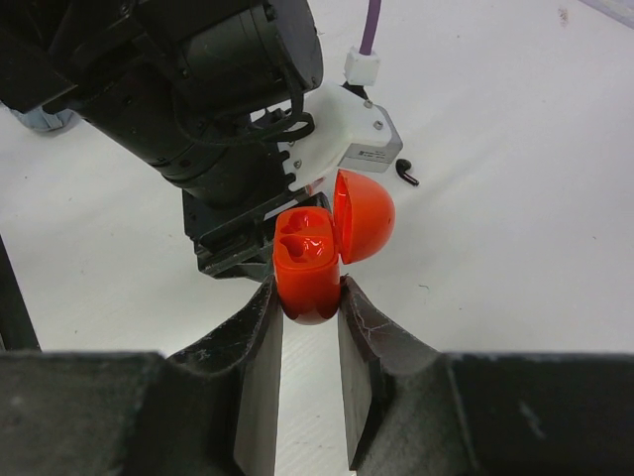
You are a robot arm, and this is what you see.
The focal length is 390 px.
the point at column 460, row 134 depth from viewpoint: 39.7 centimetres.
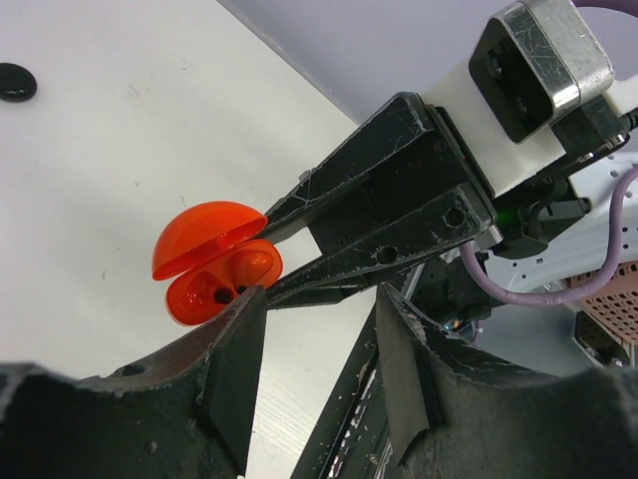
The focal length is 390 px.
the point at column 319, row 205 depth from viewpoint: 18.1 centimetres.
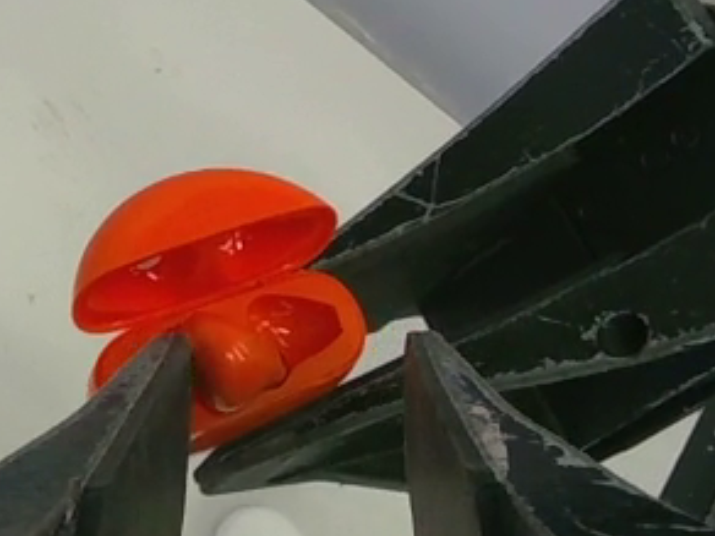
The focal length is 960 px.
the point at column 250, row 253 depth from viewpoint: 16.0 centimetres.
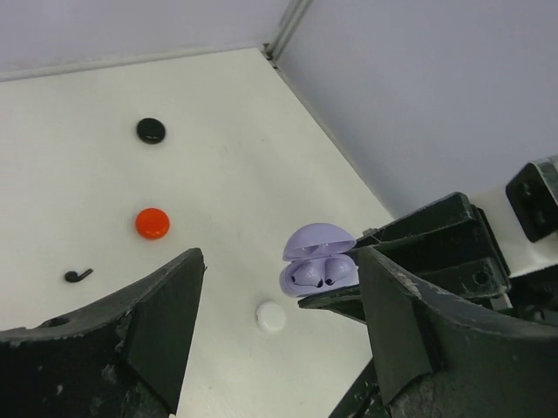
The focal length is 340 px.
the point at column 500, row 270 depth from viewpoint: 20.8 centimetres.
